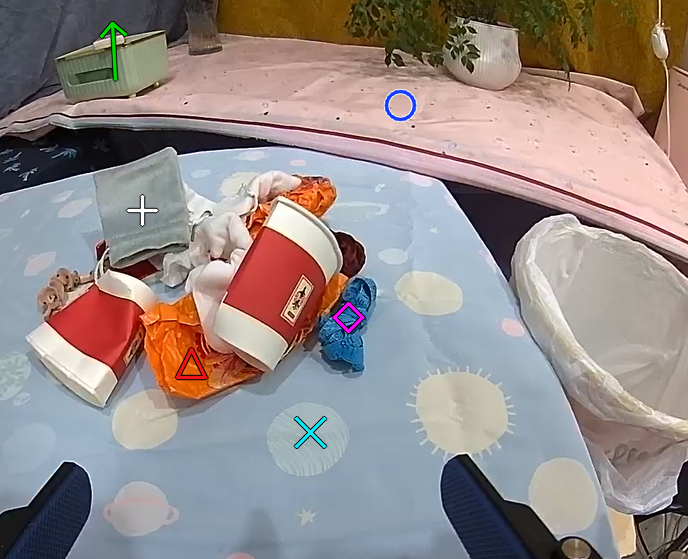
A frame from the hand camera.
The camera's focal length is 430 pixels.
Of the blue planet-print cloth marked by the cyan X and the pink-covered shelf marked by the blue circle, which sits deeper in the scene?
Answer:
The pink-covered shelf.
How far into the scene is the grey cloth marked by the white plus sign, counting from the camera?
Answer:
0.324m.
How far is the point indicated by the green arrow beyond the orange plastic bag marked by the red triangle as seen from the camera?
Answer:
0.670m.
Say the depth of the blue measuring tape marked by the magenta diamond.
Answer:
0.281m.
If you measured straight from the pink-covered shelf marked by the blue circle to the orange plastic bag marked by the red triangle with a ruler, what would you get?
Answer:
0.515m.
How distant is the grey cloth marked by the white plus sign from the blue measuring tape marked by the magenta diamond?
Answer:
0.191m.
